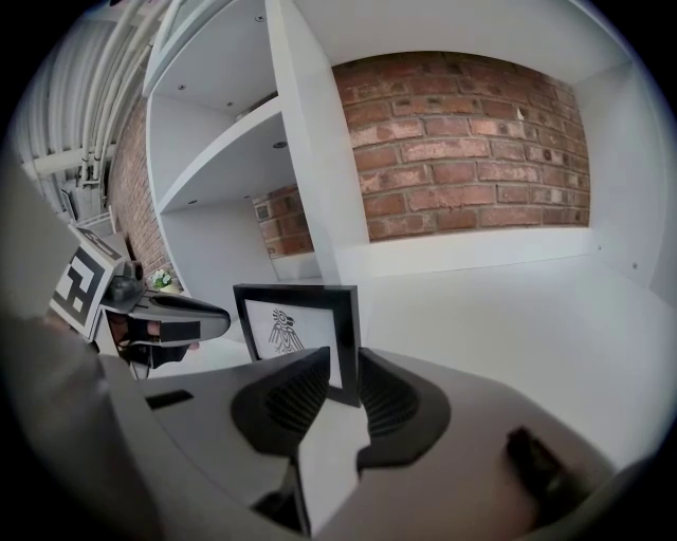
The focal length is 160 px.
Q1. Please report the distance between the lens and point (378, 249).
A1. 34.2 cm

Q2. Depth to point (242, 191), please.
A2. 25.6 cm

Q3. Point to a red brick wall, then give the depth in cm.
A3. (465, 149), 27.6 cm

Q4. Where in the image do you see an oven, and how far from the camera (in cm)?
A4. no oven visible

